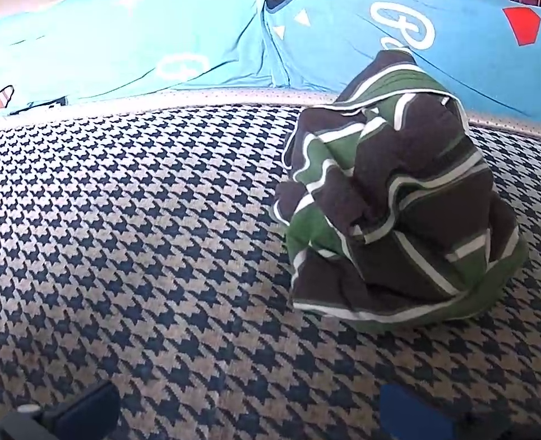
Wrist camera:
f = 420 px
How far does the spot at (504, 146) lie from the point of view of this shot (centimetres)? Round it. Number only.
46
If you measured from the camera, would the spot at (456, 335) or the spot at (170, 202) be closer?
spot at (456, 335)
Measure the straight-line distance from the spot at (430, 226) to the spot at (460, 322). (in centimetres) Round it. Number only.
7
